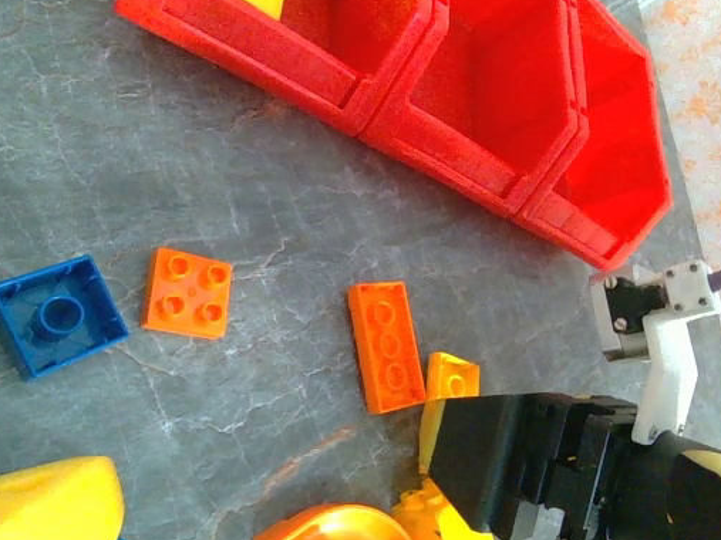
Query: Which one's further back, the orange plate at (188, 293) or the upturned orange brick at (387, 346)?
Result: The upturned orange brick
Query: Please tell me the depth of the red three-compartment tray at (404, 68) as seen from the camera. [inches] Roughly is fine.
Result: 11 in
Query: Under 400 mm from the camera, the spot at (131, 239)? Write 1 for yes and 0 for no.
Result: 1
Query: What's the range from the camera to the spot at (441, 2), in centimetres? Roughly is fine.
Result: 27 cm
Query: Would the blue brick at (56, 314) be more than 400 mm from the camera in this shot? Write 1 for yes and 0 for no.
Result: 0
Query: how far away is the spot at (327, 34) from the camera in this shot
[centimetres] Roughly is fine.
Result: 32 cm
